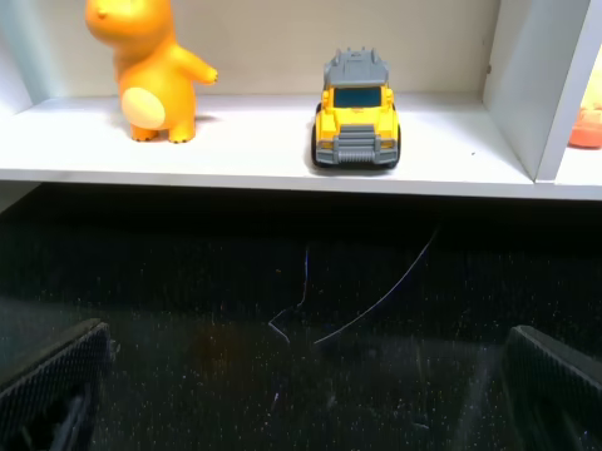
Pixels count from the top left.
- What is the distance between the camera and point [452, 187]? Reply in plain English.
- That's 11.3 inches.
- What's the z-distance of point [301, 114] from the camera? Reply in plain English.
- It's roughly 15.9 inches from the lens.
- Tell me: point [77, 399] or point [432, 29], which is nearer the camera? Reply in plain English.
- Looks like point [77, 399].
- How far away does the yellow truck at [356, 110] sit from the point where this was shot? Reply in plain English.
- It's roughly 10.8 inches from the lens.
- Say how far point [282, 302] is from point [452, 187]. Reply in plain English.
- Best guess: 5.9 inches.
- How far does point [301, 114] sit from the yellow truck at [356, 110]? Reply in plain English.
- Around 5.5 inches.
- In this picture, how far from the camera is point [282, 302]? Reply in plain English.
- Around 12.6 inches.
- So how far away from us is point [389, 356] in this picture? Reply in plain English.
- Depth: 10.8 inches.
